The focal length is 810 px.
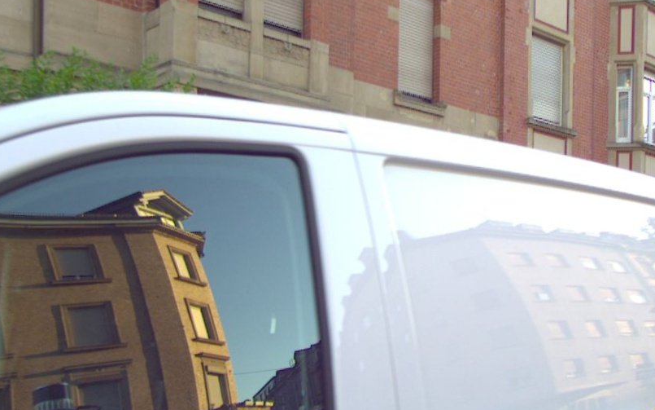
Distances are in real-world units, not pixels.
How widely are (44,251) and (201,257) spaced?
32 cm

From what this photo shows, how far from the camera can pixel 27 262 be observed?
1.08 metres

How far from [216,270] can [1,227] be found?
0.33m

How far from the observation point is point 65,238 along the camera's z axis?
3.74 feet

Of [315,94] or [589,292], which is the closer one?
[315,94]

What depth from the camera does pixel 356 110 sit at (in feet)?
5.22

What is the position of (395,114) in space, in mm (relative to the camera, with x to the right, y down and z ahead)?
(141, -175, 1695)

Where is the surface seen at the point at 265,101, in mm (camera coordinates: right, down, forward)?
(-110, -175, 1465)

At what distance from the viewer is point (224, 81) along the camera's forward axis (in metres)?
1.35

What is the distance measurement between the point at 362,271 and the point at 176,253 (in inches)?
13.8

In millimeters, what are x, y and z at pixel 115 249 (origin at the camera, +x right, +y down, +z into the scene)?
(-309, 62, 1175)

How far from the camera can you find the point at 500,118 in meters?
1.69

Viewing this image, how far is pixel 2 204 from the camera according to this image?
1137 mm

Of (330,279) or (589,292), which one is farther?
(589,292)

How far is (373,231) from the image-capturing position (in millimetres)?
1502

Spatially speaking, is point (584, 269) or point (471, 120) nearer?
point (471, 120)

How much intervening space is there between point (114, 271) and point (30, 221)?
0.44 ft

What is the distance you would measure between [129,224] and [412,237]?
0.61 metres

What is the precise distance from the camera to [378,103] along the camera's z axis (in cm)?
159

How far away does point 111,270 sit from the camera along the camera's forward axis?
127cm

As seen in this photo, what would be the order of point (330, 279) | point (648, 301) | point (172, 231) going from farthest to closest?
1. point (648, 301)
2. point (330, 279)
3. point (172, 231)

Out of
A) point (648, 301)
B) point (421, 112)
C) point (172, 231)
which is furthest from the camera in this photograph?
point (648, 301)

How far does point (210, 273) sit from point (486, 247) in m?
0.72
